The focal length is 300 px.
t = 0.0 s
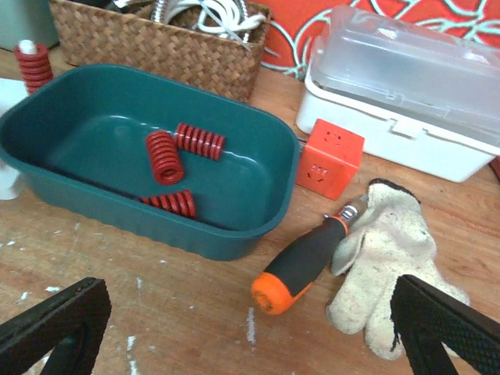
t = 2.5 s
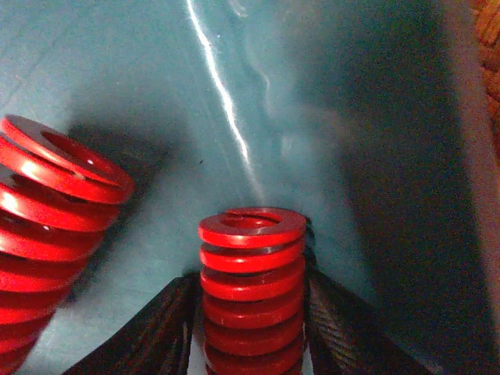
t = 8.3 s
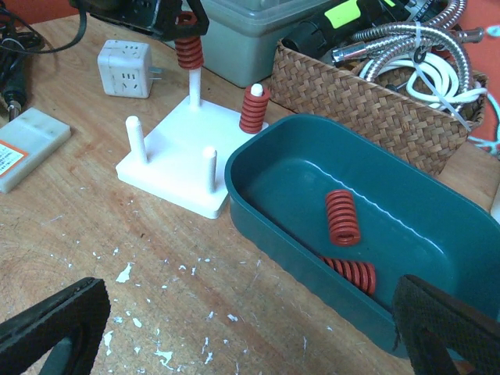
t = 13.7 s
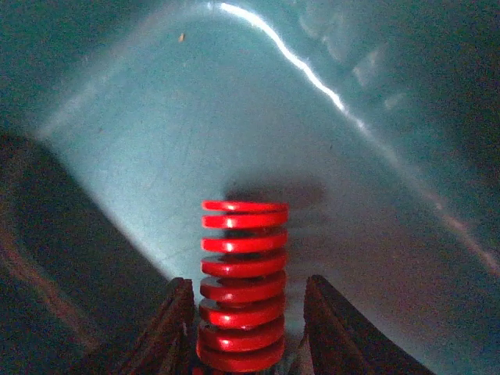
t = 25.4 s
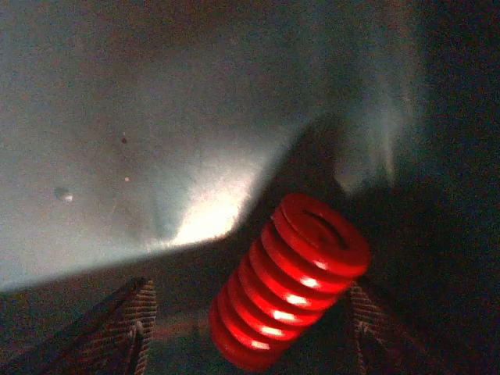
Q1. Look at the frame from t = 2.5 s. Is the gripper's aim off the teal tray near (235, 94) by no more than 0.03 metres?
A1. No

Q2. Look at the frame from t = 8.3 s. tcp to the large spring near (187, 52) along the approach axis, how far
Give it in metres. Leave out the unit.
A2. 0.284

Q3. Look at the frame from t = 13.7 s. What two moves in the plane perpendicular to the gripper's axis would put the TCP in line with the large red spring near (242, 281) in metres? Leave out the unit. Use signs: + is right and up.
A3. [-0.002, +0.005]

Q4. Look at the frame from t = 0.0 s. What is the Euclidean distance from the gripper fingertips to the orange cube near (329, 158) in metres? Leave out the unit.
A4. 0.240

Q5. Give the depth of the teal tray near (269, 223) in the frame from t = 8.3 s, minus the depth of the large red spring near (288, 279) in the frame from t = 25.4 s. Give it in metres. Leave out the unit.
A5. 0.157

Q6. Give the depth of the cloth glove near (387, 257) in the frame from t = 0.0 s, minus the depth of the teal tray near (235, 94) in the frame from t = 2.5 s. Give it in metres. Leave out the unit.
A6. 0.184

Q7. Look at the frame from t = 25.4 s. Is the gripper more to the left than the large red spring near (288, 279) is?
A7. Yes

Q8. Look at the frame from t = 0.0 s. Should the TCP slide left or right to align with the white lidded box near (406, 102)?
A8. right

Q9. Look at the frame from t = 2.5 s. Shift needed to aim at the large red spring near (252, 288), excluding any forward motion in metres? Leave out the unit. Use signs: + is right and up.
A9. [+0.000, +0.018]

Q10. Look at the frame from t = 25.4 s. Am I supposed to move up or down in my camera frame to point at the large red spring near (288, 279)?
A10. up

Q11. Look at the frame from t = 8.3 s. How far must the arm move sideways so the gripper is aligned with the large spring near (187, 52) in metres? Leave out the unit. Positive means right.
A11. -0.071

